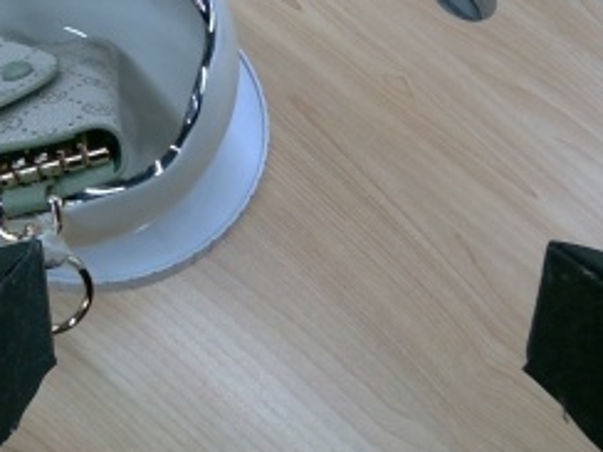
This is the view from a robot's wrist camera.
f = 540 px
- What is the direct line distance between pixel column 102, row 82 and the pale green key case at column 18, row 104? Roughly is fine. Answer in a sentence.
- Pixel column 102, row 82 and the pale green key case at column 18, row 104 are 30 mm apart.
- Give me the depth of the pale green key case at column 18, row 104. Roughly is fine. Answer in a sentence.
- The pale green key case at column 18, row 104 sits 161 mm from the camera.
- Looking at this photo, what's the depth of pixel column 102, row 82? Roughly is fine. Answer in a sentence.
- Looking through the camera, pixel column 102, row 82 is about 180 mm away.
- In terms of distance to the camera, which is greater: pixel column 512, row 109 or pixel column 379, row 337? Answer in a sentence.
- Checking pixel column 512, row 109 against pixel column 379, row 337, the farther from the camera turns out to be pixel column 512, row 109.
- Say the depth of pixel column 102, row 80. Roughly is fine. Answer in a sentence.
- Seen from the camera, pixel column 102, row 80 lies at a depth of 183 mm.
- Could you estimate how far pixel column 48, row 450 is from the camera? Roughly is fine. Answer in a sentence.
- Relative to the camera, pixel column 48, row 450 sits at a depth of 202 mm.
